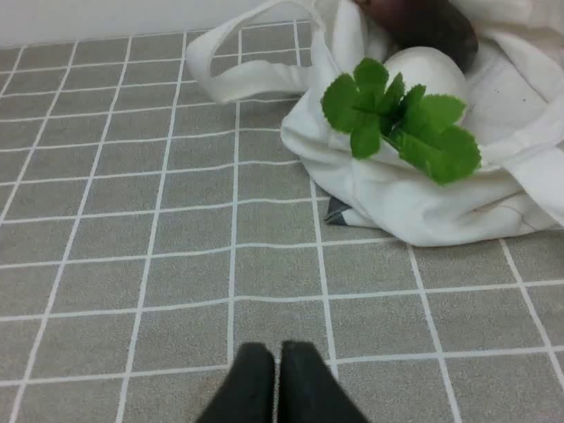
Query: Find which of pixel (147,415) and pixel (62,144) lies farther from the camera.
Result: Pixel (62,144).
Query: Give the 3D distance separating pixel (447,34) and pixel (319,419). Report lengths in cm. A rough figure will do.
Result: 38 centimetres.
Query: So how far away from us is pixel (319,419) in this picture (cm)? A rough figure will do.
Result: 9 centimetres.
Query: So how far away from us is pixel (400,3) in this picture (cm)? A rough figure will do.
Result: 39 centimetres.
